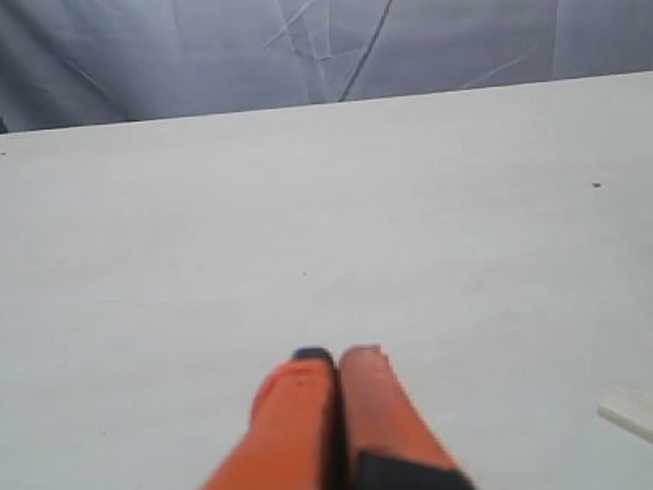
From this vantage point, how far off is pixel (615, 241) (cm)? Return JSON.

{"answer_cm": 48.6}

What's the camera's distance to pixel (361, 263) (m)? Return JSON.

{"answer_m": 0.477}

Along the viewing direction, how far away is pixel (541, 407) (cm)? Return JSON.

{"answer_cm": 37.0}

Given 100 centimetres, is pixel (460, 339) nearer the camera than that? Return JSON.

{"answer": true}

